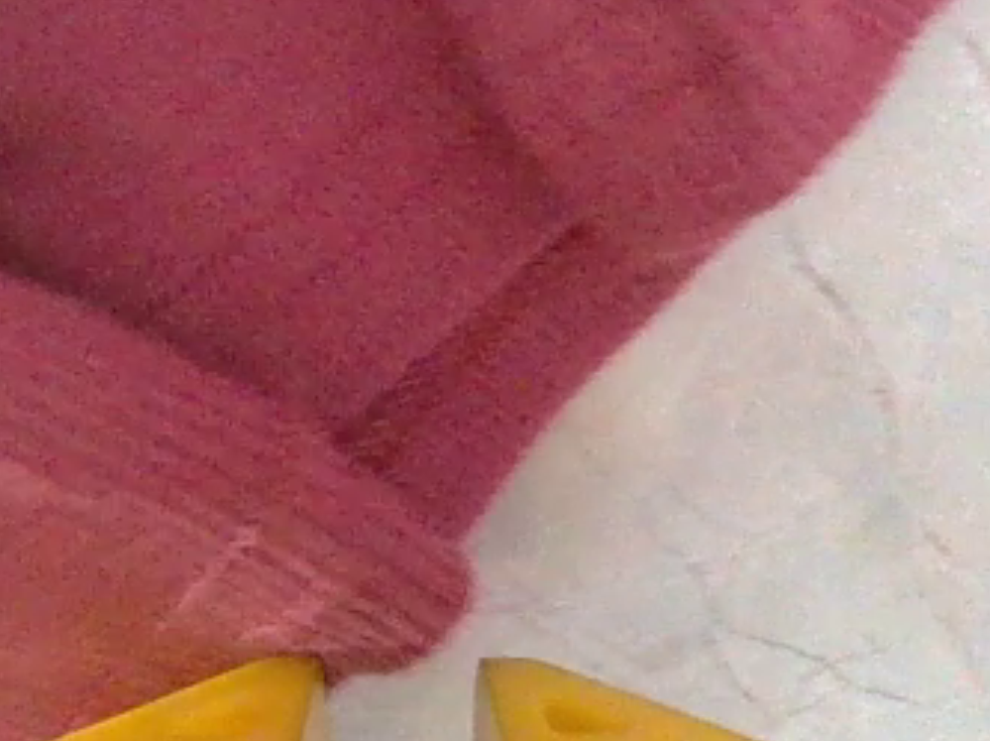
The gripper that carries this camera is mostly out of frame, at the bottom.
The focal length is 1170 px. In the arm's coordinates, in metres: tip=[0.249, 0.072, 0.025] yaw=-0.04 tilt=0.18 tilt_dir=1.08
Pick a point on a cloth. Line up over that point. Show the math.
Cloth: pixel (108, 52)
Going straight down, the gripper lands at: (399, 714)
Gap right in the image ≈ -0.020 m
Gap up in the image ≈ 0.051 m
Image right, in the arm's axes = (cos(yaw), sin(yaw)) = (cos(-0.04), sin(-0.04)) = (0.999, -0.040)
Image up, in the arm's axes = (-sin(yaw), cos(yaw)) = (0.040, 0.999)
Move = gap right * image right + gap up * image up = -0.020 * (0.999, -0.040) + 0.051 * (0.040, 0.999) = (-0.018, 0.052) m
Target = tip + move = (0.249, 0.072) + (-0.018, 0.052) = (0.231, 0.124) m
Length of the move = sqrt((-0.018)^2 + 0.052^2) = 0.055 m
Already lined up (within 0.02 m)? 0.055 >= 0.02, so no
